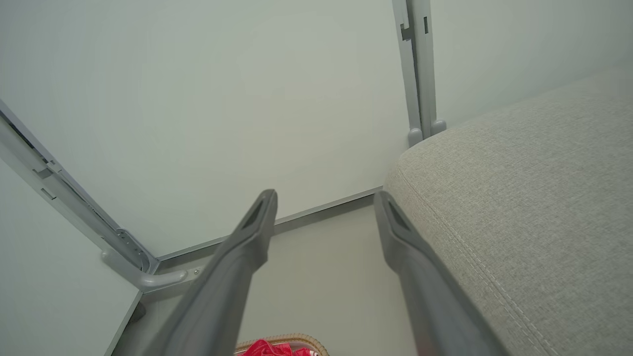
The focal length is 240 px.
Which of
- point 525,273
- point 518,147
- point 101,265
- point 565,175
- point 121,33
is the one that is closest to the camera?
point 525,273

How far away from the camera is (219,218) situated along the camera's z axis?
78.9 cm

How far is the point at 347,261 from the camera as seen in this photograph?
2.230 ft

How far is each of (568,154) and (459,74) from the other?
17.63 inches

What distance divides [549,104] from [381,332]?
515 millimetres

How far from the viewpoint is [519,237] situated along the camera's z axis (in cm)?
22.2

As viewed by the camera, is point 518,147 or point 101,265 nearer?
point 518,147

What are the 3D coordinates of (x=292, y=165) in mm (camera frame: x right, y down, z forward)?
(-69, -34, 715)

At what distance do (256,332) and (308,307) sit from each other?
143 millimetres

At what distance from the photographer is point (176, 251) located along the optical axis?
846 millimetres

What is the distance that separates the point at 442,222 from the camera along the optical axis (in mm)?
290

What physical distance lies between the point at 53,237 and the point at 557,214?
0.929 m

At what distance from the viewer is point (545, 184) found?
245 mm

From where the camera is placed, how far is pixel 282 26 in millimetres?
538

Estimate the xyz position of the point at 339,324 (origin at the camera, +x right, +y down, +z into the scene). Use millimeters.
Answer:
(54, 338, 548)

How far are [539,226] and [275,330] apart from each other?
1.909 feet

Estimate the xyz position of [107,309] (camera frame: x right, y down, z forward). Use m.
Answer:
(-0.557, 0.356, 0.619)

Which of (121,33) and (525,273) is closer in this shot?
(525,273)

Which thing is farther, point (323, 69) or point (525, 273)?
point (323, 69)

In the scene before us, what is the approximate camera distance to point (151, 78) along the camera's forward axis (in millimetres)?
560

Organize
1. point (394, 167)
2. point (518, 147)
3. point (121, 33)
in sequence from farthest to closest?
point (121, 33), point (394, 167), point (518, 147)

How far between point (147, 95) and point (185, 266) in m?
0.620

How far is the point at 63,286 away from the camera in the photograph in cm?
53.9
